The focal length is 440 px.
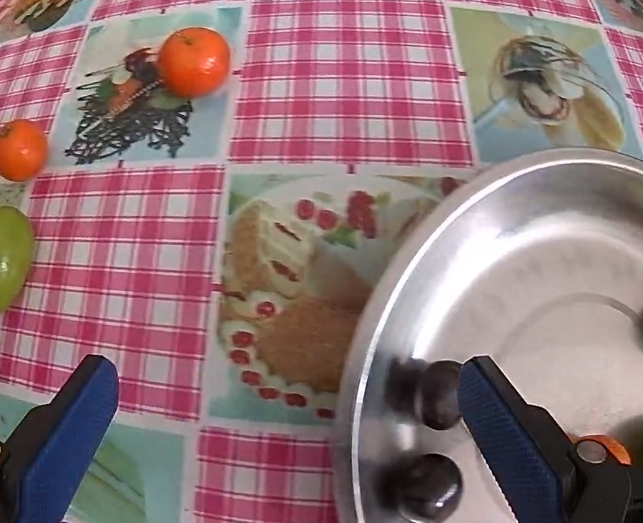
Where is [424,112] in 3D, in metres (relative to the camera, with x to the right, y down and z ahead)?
(0.056, -0.078, 0.219)

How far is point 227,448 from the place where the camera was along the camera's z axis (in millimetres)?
174

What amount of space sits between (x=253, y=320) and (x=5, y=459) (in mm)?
134

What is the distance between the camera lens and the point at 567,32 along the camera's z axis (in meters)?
0.232

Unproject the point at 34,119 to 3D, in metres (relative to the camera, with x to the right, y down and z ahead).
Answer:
(-0.187, -0.092, 0.232)

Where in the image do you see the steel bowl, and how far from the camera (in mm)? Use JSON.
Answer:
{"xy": [573, 205], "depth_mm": 185}

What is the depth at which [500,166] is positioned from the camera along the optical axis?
0.170 m

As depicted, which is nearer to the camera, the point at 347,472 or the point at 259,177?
the point at 347,472

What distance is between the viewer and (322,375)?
0.182 meters

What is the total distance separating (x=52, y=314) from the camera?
0.638ft

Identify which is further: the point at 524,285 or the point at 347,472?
the point at 524,285

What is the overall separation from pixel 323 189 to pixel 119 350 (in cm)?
12.3

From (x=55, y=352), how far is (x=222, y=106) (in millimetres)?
159

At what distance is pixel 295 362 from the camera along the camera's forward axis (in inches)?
7.27

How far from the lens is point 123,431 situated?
0.177m

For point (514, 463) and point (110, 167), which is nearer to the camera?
point (514, 463)

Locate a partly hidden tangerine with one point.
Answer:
[619, 451]

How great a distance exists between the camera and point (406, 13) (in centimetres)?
23.8

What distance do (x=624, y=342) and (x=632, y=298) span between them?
0.023m
